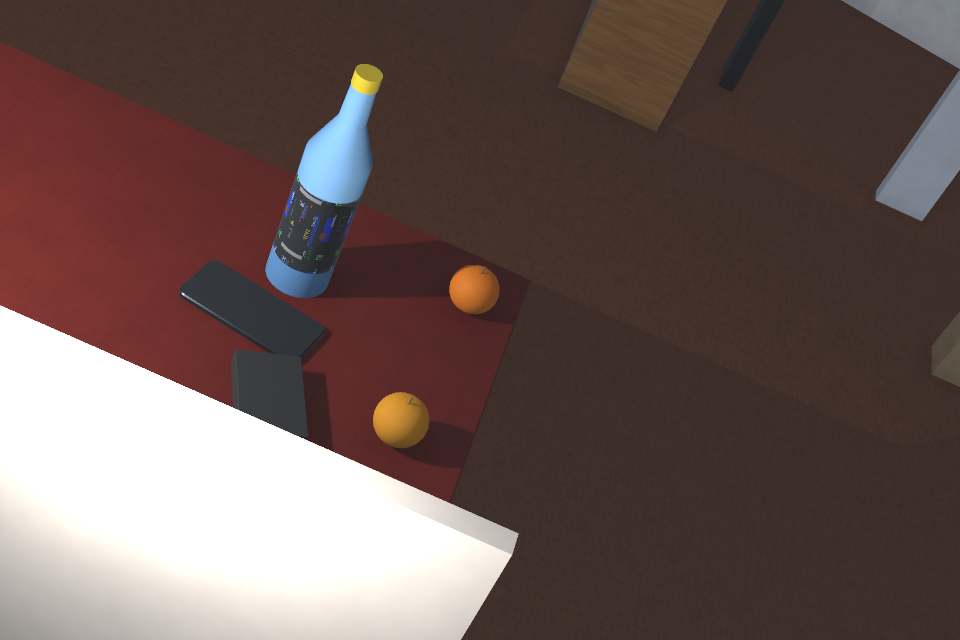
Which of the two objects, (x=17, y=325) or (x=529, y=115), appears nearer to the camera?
(x=17, y=325)

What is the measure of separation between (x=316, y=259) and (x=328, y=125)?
0.166m

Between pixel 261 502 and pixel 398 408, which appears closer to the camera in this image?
pixel 261 502

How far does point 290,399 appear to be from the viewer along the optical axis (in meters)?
1.538

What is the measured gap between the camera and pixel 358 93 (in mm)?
1516

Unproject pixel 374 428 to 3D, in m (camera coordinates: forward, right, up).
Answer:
(1.559, -0.113, -0.117)

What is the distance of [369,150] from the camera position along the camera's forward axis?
5.174 feet

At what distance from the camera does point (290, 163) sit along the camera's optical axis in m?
3.028

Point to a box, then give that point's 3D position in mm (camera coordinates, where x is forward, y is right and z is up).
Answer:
(270,389), at (1538, -222, -74)

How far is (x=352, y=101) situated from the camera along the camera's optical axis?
5.000ft

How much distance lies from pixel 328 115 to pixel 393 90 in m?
0.217

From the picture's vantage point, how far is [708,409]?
2.935m

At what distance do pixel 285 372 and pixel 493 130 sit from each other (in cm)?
188.4

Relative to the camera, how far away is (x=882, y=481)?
9.724ft

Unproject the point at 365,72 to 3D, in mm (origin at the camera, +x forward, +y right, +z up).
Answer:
(1512, -119, 258)

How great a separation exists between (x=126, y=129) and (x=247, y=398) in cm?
45.8

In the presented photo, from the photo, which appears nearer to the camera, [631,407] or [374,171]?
[631,407]

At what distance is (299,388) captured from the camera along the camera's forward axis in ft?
5.095
